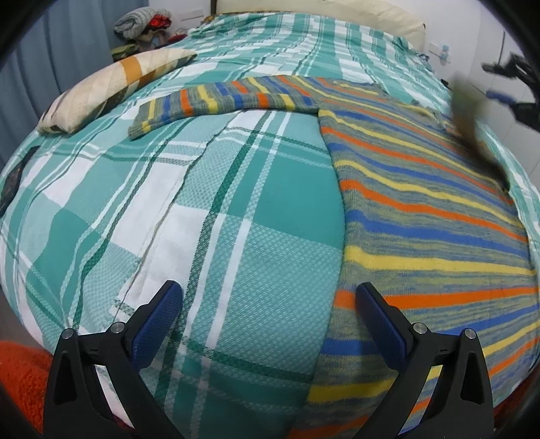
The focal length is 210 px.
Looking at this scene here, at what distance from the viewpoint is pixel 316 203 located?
0.455ft

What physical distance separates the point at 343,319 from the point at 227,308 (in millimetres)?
61

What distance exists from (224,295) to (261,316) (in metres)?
0.022

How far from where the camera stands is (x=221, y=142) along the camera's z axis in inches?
6.65

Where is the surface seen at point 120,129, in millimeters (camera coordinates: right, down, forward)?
(-202, -129, 214)

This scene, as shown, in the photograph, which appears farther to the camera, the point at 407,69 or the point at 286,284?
the point at 407,69

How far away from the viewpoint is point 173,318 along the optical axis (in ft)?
0.290

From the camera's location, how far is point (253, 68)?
322 mm

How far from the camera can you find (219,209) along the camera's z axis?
0.425 ft

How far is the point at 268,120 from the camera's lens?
0.649 ft

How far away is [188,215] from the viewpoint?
0.126 meters

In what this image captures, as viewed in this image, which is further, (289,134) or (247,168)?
(289,134)

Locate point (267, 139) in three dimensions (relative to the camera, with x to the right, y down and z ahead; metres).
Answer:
(0.000, -0.074, 0.176)

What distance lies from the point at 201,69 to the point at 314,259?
1.429 ft

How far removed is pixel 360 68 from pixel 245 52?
33.9 cm

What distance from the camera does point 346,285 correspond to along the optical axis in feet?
0.351

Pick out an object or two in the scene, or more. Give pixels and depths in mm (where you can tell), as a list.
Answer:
- cream headboard (337, 13)
- striped sweater (421, 209): 143 mm
- cream quilted pillow (111, 88): 250 mm

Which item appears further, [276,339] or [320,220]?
[320,220]
